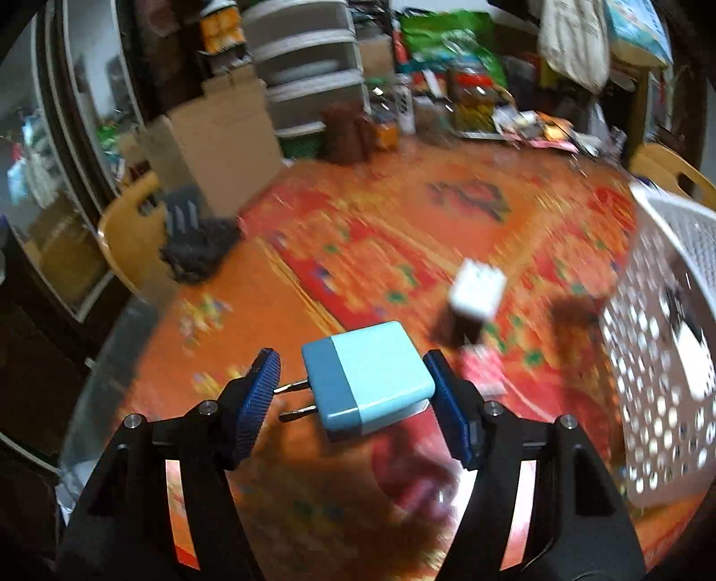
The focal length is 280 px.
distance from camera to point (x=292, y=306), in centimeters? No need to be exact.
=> 26 cm
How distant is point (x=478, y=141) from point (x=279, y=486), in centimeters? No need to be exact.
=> 68 cm
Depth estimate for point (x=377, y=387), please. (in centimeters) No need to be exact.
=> 9 cm
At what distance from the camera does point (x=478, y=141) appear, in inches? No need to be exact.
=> 20 in
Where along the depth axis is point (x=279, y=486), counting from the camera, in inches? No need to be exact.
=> 6 in
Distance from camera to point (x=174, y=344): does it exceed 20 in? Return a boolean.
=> false
